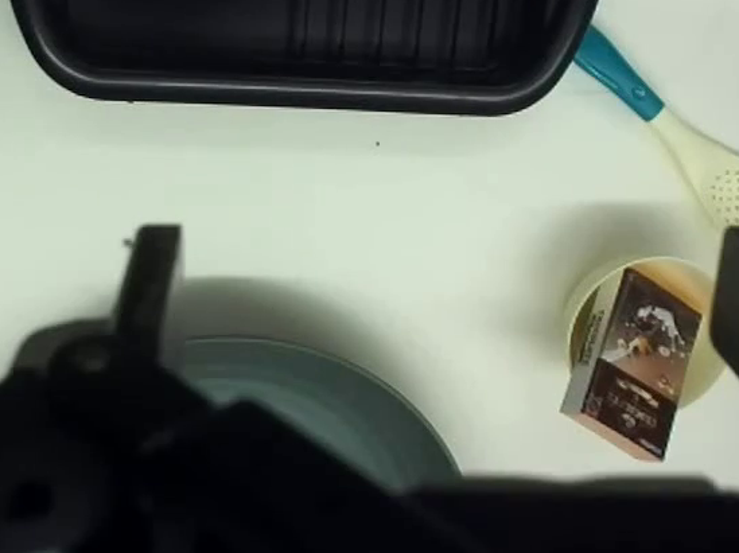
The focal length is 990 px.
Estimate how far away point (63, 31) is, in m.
0.43
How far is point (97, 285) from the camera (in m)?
0.48
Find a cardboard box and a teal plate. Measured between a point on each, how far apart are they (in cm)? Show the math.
Cardboard box: at (642, 323), depth ≈ 47.0 cm
Teal plate: at (342, 408), depth ≈ 48.2 cm
Difference in the image plane ≈ 14.9 cm
Depth difference = 48.2 - 47.0 = 1.2 cm
Total distance = √(difference in the image plane² + depth difference²) = √(14.9² + 1.2²) = 14.9 cm
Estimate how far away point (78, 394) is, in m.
0.11
